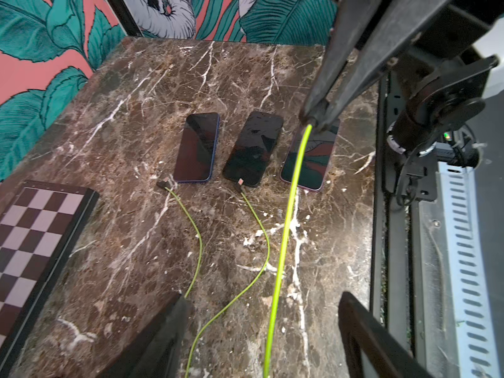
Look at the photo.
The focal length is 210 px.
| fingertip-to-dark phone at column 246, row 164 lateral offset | 2.6cm to the left |
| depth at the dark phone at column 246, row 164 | 37.6cm |
